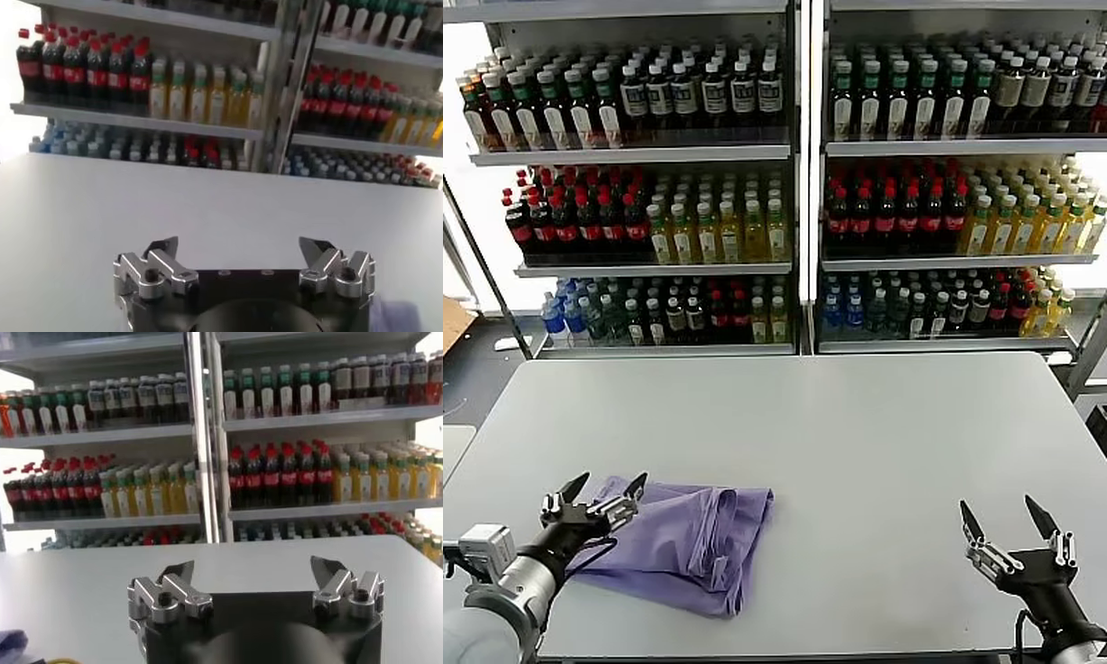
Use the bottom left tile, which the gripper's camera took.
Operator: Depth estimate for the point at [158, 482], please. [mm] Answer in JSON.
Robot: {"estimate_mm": 1270}
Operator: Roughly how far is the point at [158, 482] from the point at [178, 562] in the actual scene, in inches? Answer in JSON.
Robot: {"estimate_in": 27.6}
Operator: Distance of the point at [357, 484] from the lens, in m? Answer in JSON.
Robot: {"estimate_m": 1.141}
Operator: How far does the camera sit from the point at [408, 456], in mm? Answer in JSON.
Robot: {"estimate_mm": 1093}
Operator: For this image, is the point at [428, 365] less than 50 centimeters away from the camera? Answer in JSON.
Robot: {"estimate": false}
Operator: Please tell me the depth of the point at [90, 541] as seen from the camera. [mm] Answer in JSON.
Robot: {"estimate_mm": 1494}
